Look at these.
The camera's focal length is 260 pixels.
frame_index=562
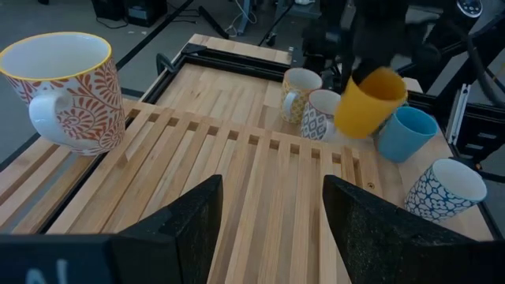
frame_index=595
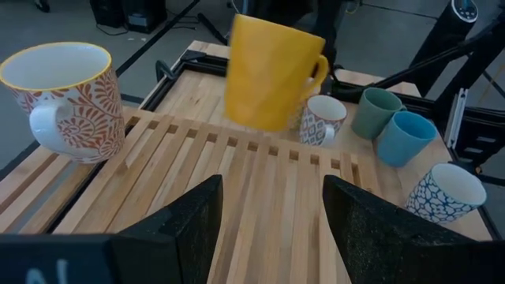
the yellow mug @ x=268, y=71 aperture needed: 0.090 m
